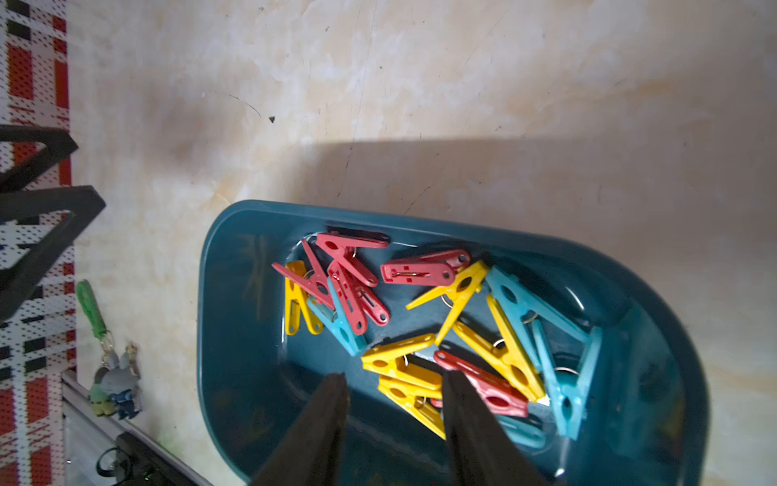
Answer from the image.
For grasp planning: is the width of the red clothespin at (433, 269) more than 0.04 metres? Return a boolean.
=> false
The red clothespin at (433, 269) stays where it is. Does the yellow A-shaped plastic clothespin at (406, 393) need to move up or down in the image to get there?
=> up
